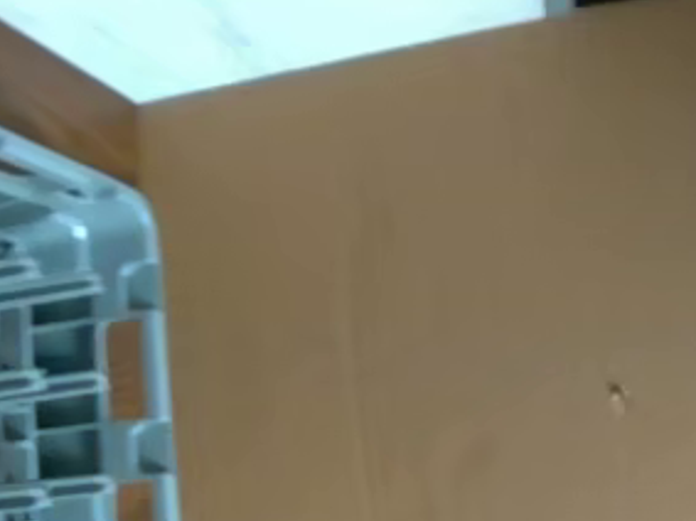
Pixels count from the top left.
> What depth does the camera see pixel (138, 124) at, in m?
Estimated at 0.712 metres.
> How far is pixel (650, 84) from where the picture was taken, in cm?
Estimated at 58.1 centimetres.
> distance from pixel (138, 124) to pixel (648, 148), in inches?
Roughly 16.7 inches.
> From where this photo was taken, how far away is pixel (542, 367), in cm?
57.9 centimetres from the camera.
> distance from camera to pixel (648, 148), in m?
I'd estimate 0.575 metres.
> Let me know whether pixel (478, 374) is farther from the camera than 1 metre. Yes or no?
no
